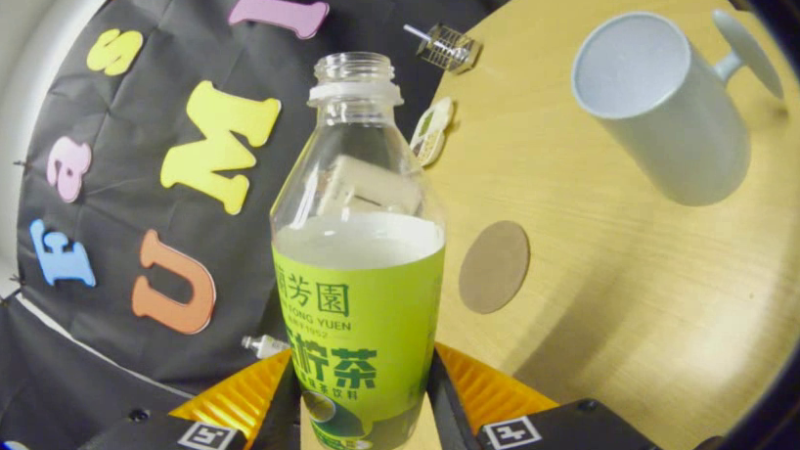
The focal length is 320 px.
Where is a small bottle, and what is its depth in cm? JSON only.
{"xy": [358, 212], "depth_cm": 9.1}
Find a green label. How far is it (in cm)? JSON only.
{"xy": [362, 313], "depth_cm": 9.1}
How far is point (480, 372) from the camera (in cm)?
10.6
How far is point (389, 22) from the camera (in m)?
0.702
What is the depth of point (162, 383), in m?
0.722
